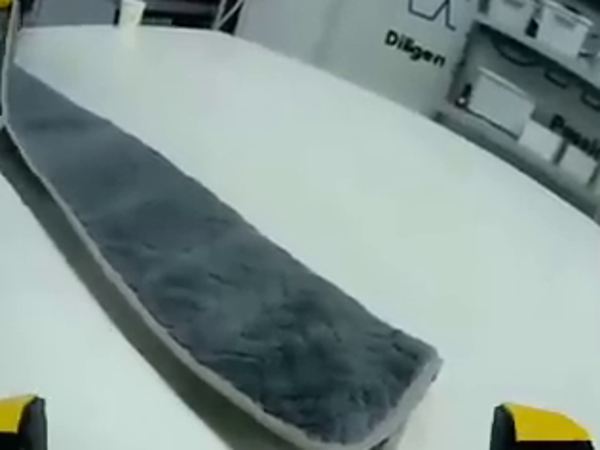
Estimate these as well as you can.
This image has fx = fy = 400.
Prompt: Tell me how far into the scene point (234,10) sits, measured from the camera. Tell me briefly.
Response: Depth: 2.75 m.

Prompt: the depth at point (287,6)? Tell me briefly.
Response: Approximately 2.66 m.

Prompt: How far is it from point (287,6) over to point (234,10)? Tell me briefly.
Response: About 0.42 m.

Prompt: Say the depth of point (542,346). Tell me briefly.
Response: Maybe 0.33 m.

Prompt: Camera-to-point (0,333) range? Answer in a sentence.
Response: I'd say 0.16 m.

Prompt: Could you check which is nearer to the camera, point (543,14) or point (437,54)? Answer in a sentence.
Response: Pretty sure it's point (543,14).

Prompt: Estimate depth: point (350,369). Tell me briefly.
Response: 0.19 m.

